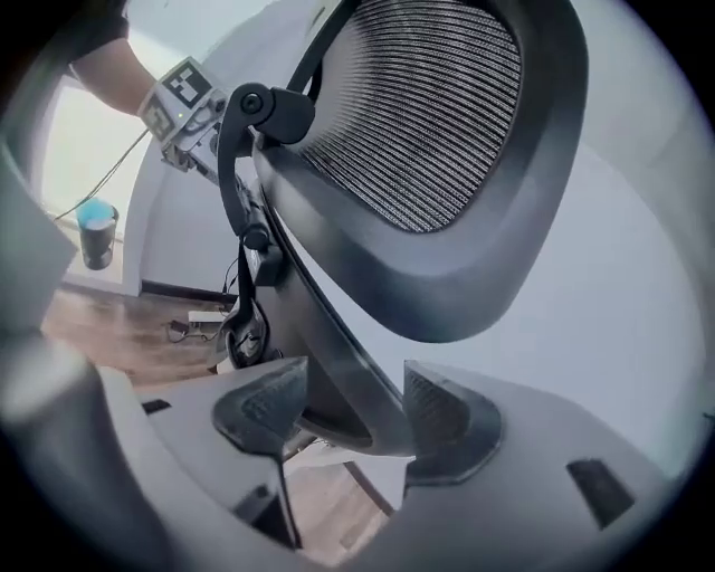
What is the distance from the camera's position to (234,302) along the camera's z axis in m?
1.034

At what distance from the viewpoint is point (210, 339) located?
2.532ft

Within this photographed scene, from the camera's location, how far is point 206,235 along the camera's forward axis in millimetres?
657
